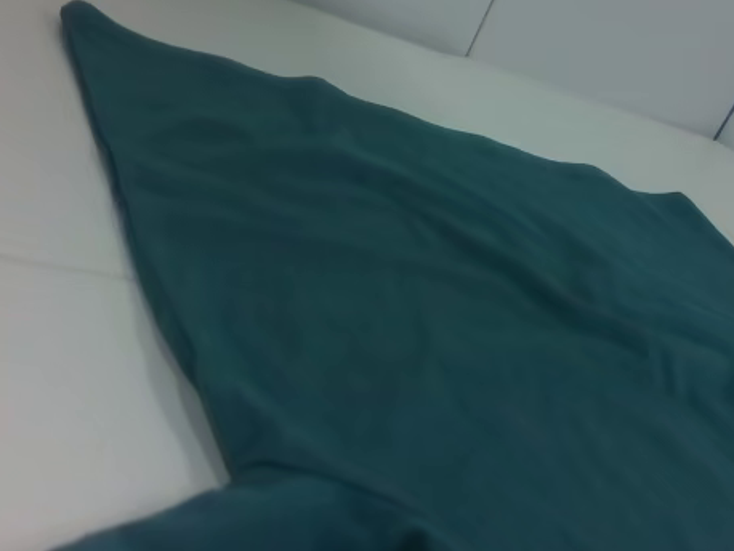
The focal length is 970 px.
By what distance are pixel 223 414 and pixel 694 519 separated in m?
0.194

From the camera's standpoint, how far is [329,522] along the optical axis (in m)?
0.292

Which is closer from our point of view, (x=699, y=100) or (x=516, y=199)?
(x=516, y=199)

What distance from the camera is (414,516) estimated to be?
31.1cm

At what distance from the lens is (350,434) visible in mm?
339

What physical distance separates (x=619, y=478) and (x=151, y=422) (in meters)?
0.192

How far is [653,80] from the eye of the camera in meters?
1.144

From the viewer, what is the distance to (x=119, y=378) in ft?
1.044

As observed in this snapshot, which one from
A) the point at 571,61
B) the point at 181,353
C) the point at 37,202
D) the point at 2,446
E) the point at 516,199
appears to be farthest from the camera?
the point at 571,61

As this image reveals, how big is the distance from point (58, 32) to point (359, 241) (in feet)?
0.789

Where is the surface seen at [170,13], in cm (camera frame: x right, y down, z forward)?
(-14.5, -19.3, 72.0)

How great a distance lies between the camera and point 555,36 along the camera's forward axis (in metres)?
1.067

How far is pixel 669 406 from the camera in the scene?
471mm

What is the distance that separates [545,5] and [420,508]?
82.6cm

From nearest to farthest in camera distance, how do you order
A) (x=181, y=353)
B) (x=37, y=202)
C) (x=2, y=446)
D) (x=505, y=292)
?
(x=2, y=446)
(x=181, y=353)
(x=37, y=202)
(x=505, y=292)

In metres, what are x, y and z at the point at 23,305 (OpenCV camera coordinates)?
(-0.118, 0.010, 0.331)

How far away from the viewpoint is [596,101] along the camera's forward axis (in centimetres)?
112.8

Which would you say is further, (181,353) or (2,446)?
(181,353)

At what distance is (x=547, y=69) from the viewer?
1086 millimetres

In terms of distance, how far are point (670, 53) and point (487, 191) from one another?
1.912ft

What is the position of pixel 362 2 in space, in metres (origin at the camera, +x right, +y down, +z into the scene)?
(-0.004, -0.271, 0.972)

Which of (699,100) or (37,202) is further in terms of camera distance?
(699,100)

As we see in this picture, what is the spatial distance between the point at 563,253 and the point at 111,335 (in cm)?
34.2
